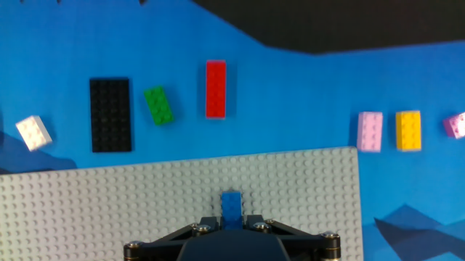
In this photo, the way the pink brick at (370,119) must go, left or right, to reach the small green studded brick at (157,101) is left.
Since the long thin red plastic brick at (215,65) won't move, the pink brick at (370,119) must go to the left in the image to meet it.
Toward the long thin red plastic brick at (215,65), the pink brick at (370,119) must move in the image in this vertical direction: up.
